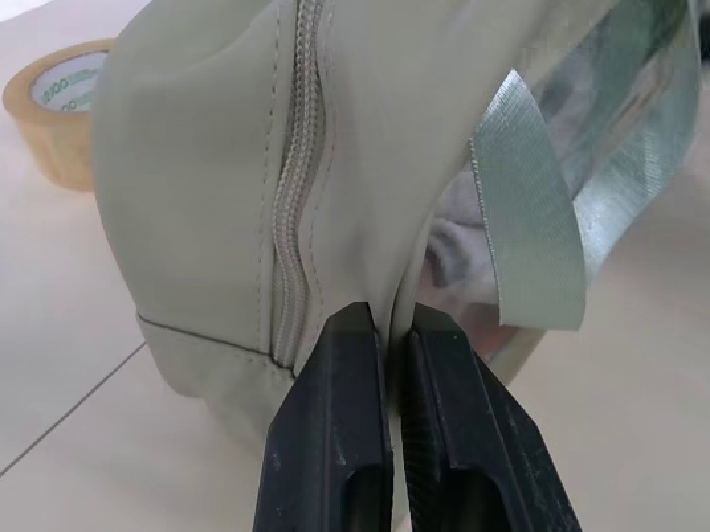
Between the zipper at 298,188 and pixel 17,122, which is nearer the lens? the zipper at 298,188
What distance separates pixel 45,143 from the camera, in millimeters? ~283 mm
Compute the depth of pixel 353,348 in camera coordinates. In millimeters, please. ~75 mm
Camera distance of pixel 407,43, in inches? ~3.4 in
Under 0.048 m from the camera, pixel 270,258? nope
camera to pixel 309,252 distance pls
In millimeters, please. ~107 mm
